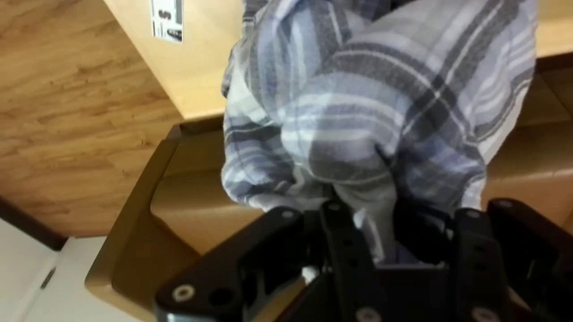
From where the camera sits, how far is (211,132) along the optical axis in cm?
129.6

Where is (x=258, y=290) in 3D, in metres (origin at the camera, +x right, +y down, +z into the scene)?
(-0.010, 0.043, 0.110)

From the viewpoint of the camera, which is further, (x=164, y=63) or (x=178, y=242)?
(x=178, y=242)

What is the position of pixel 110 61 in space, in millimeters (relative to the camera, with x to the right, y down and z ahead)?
(-710, -401, 1312)

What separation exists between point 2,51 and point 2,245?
1.340 meters

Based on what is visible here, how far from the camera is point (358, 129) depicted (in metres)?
0.126

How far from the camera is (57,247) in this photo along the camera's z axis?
2310mm

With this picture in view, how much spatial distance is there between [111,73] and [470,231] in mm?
1522

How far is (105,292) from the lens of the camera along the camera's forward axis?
0.937 m

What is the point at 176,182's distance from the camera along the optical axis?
110.2cm

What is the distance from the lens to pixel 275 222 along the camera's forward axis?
11.6 centimetres

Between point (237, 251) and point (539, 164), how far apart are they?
0.794 m

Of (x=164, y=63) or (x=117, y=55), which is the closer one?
(x=164, y=63)

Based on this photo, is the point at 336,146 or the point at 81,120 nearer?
the point at 336,146

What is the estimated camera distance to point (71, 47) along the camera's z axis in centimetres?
128.6

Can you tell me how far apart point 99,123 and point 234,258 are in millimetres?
1733

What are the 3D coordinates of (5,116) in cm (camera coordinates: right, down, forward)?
(-139.3, -22.3, 162.1)

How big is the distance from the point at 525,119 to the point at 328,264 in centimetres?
79.2

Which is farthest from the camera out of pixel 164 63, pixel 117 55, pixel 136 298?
pixel 117 55

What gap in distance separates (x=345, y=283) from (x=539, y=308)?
0.213 feet

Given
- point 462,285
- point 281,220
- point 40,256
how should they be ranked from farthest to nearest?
1. point 40,256
2. point 281,220
3. point 462,285

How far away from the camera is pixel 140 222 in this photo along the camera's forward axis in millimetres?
1065

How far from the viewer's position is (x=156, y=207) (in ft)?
3.493
